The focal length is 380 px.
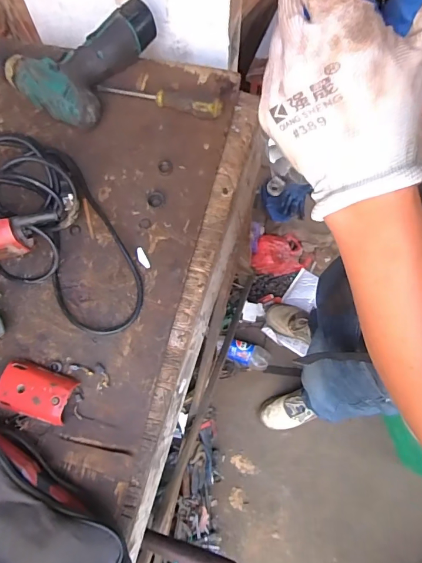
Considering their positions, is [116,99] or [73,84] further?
[116,99]

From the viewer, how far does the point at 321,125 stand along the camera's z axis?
222 millimetres

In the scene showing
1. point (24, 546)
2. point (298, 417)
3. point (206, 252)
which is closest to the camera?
point (24, 546)

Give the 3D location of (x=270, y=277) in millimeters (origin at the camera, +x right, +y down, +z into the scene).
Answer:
(205, -4, 1335)

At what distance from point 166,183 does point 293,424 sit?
2.925 ft

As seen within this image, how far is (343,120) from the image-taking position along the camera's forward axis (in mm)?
214

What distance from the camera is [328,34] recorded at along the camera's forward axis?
7.60 inches

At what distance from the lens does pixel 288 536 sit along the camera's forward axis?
1048mm

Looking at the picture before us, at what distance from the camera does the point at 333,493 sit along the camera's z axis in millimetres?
1108

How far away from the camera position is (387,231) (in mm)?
243

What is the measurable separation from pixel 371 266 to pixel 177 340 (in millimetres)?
284

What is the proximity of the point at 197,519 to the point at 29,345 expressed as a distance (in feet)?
2.76

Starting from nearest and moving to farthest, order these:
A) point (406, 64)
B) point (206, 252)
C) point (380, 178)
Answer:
point (406, 64)
point (380, 178)
point (206, 252)

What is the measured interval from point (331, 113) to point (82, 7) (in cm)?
62.7

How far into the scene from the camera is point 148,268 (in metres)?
0.51

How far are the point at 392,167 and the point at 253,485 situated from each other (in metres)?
1.12

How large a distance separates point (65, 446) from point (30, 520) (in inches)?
3.69

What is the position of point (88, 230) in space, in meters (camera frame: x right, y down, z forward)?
(-0.166, -0.064, 0.524)

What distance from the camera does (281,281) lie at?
134.0cm

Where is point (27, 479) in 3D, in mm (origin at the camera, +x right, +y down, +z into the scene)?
(-194, 210, 371)

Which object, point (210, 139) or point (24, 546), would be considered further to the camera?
point (210, 139)

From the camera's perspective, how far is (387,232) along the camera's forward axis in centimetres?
24.3

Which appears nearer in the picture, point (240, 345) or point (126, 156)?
point (126, 156)
